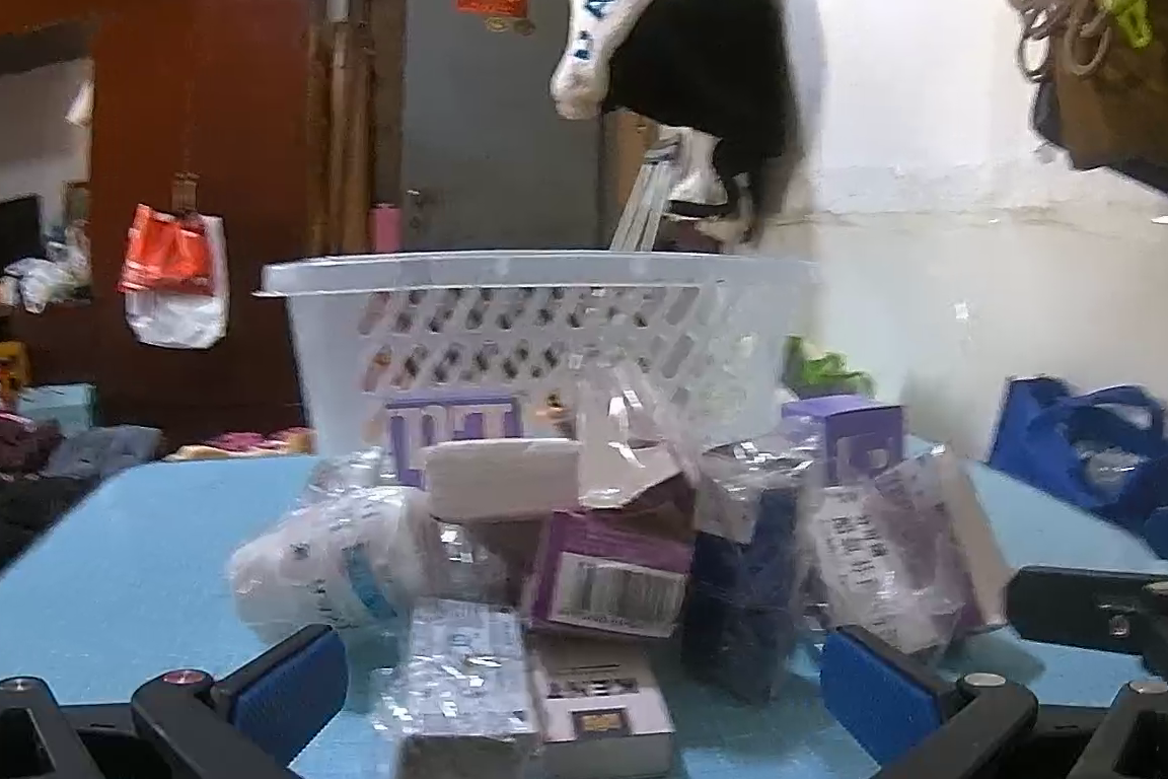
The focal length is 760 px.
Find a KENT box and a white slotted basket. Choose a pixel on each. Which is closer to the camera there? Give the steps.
KENT box: at (603, 714), depth ≈ 19.2 cm
White slotted basket: at (542, 339), depth ≈ 35.0 cm
Depths: 19.2 < 35.0
Answer: KENT box
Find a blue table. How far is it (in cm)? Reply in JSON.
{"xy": [106, 592], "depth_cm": 28.1}
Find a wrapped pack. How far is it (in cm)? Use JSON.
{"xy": [466, 704], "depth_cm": 17.3}
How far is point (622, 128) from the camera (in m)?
2.70
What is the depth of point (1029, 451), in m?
0.70
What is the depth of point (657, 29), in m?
1.26
